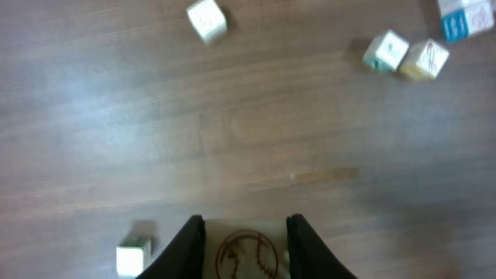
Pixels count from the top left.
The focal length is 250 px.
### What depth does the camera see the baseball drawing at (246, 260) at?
81 millimetres.

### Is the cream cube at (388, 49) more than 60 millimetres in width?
No.

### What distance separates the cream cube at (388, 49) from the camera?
273 millimetres.

